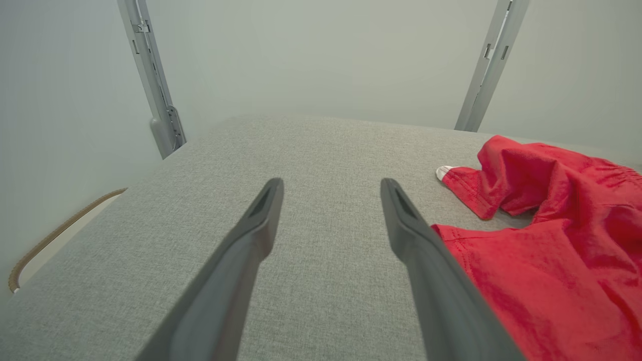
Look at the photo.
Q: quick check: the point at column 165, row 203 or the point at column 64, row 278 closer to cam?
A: The point at column 64, row 278
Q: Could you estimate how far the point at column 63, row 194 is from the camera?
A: 50.2cm
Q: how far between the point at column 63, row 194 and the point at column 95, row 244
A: 42.8cm
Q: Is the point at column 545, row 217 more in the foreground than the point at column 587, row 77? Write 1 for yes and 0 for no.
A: 1
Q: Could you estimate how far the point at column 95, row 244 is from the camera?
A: 23.2cm
